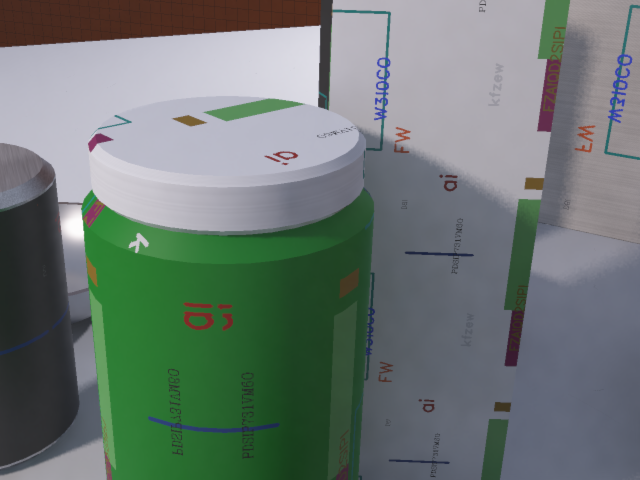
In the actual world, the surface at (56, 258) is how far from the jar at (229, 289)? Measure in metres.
0.137
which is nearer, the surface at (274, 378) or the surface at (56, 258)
surface at (274, 378)
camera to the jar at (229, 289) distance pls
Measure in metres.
0.204
